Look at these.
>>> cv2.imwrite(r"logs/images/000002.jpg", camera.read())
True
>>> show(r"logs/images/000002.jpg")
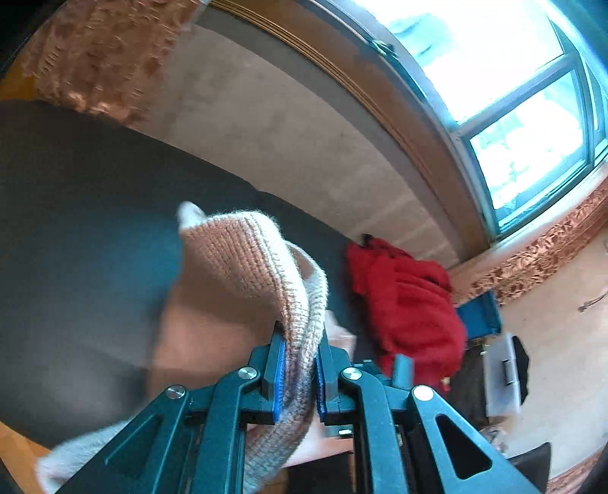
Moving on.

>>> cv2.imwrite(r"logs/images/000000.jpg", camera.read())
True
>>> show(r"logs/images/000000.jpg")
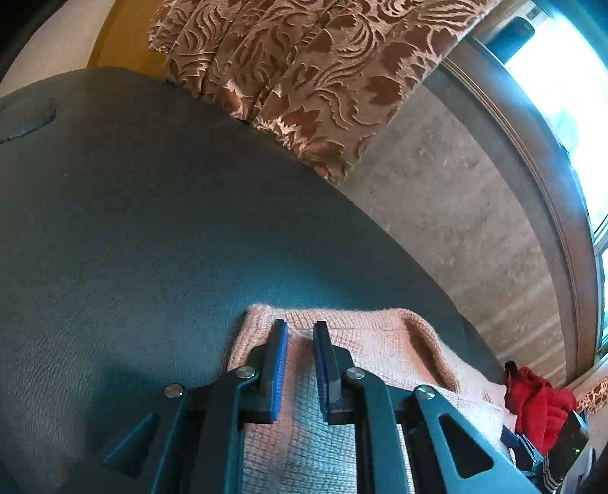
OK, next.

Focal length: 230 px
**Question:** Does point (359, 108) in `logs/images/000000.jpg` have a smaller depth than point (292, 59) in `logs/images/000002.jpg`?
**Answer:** Yes.

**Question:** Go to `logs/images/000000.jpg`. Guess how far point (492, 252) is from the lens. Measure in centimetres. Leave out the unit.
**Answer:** 38.0

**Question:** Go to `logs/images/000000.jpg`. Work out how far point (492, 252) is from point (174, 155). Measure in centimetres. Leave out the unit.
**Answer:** 57.1

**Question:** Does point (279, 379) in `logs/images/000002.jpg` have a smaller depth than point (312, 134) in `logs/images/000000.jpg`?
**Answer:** Yes.

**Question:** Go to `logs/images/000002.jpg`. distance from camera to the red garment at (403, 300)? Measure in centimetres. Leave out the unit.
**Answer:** 56.0

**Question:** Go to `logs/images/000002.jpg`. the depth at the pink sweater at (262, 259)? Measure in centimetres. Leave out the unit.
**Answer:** 11.3

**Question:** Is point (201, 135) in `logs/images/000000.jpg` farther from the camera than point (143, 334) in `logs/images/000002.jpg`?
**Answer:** No.

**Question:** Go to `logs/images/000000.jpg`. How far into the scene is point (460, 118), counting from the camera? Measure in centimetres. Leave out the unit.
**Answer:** 27.3

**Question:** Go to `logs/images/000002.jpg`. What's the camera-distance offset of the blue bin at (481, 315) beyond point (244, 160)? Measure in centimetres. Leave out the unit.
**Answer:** 29.3

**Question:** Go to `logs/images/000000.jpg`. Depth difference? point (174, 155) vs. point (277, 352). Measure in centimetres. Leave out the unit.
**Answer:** 7.4

